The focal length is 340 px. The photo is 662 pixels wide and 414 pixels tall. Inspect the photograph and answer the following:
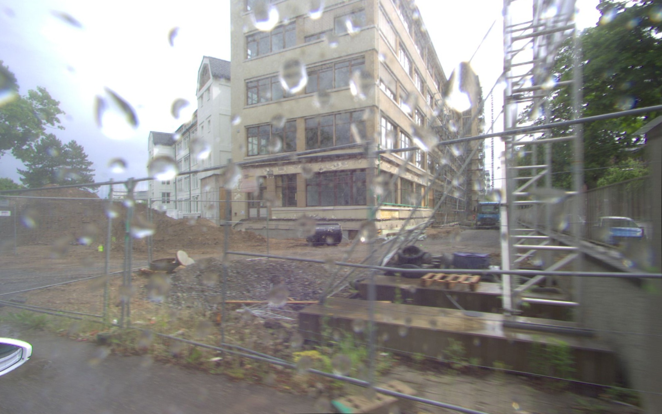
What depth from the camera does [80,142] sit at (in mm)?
71031

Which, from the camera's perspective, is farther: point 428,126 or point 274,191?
point 274,191

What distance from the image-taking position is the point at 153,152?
79856 mm

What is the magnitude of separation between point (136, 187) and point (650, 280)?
532cm

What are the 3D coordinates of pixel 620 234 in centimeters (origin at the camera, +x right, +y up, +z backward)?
(293, -21, -343)

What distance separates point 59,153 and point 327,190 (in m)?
68.5

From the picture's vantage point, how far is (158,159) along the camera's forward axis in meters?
76.8

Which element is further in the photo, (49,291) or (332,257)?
(332,257)

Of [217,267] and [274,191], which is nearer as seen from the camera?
[217,267]

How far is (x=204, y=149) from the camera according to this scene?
43.7m

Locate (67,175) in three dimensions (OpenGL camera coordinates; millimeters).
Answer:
(-52891, 7321, -67774)

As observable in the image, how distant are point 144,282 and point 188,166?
65.2 meters

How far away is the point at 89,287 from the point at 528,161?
78.6 feet

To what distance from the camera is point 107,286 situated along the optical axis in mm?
7495

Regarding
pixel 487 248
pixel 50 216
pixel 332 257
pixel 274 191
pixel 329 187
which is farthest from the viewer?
pixel 329 187

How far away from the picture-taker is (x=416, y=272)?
239 inches

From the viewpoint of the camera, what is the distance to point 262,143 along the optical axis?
32966 mm

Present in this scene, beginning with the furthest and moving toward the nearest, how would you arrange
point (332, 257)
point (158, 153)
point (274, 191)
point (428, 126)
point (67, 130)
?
1. point (158, 153)
2. point (274, 191)
3. point (67, 130)
4. point (332, 257)
5. point (428, 126)

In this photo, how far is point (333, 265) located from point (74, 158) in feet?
261

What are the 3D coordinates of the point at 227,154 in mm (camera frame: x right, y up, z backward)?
(-12473, 6837, -40772)

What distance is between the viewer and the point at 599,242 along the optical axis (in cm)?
417

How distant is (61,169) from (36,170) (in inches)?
152

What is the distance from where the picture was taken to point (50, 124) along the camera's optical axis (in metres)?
20.1
